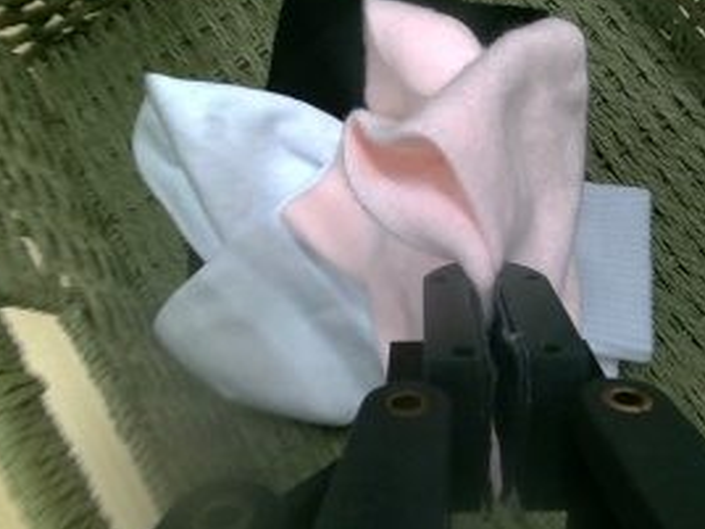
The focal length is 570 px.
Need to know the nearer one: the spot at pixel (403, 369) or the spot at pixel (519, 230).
the spot at pixel (403, 369)
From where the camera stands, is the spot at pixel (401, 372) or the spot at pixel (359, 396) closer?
the spot at pixel (401, 372)
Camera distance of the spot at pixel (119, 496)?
246 mm
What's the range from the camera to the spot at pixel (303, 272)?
220 mm
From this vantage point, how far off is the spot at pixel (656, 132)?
226 mm
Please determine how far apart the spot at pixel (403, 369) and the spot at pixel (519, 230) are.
57 mm
